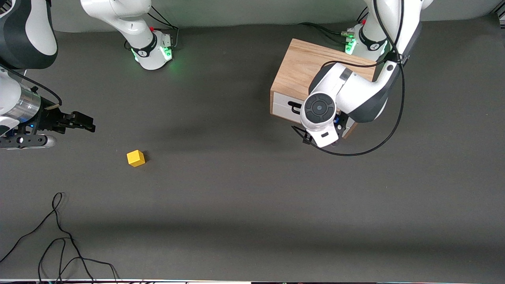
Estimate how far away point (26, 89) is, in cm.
55.1
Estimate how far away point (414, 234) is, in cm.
95.5
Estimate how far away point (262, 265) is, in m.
0.944
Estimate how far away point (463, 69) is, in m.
1.193
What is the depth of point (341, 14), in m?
1.289
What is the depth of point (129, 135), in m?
1.149
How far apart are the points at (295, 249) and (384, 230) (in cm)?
34.3
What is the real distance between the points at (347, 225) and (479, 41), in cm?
112.6
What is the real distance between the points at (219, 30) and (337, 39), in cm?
59.8
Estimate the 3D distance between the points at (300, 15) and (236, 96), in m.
0.541
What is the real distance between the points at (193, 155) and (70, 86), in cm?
73.2
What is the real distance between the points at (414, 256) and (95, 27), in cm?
181.4
